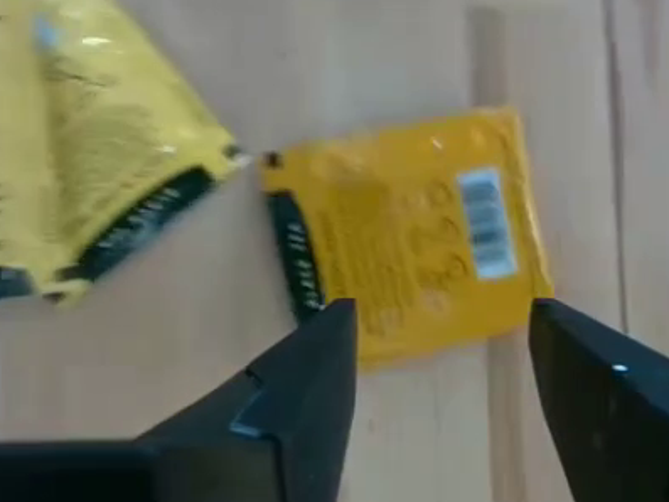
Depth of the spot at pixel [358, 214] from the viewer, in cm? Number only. 15.5
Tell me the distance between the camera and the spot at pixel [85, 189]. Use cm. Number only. 15.2
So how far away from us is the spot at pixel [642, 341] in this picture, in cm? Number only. 16.1
